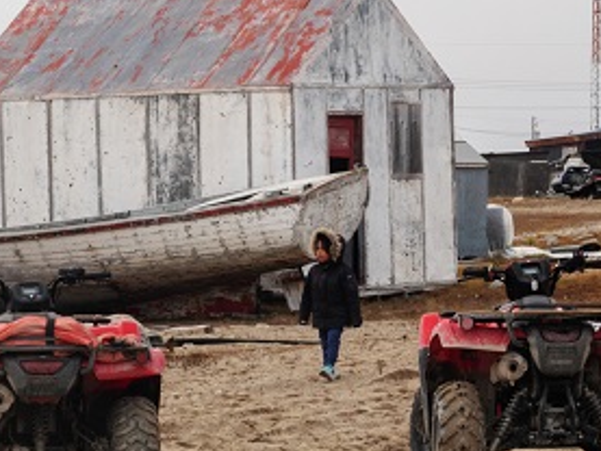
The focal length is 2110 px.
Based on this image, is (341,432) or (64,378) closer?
(64,378)

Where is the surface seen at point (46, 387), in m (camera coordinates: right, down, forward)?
(-1.26, 0.80, 10.55)

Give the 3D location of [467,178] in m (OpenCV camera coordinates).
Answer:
(2.74, -0.77, 34.56)

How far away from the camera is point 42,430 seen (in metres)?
10.8

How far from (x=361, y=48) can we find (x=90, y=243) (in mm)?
4621

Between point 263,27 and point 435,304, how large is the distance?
4370 millimetres

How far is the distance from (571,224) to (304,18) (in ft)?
74.2

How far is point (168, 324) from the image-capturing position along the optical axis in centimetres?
2674

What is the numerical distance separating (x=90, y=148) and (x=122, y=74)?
1.09 m

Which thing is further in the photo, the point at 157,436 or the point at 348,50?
the point at 348,50

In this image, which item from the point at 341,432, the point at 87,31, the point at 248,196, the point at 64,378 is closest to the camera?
the point at 64,378

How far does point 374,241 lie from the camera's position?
2785 cm

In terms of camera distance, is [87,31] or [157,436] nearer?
[157,436]

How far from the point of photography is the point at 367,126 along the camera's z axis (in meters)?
27.7

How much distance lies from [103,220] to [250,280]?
2063 millimetres

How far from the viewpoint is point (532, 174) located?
7329 cm

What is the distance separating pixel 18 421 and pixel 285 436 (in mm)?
3955

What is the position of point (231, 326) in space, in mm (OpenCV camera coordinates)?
(-834, 1214, 25474)

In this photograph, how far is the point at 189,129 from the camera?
2743 centimetres

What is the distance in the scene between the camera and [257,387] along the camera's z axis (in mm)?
18063

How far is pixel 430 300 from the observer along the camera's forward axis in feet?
91.8

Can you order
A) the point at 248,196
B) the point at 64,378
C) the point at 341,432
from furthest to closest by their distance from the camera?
the point at 248,196
the point at 341,432
the point at 64,378

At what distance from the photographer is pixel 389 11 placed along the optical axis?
28073mm
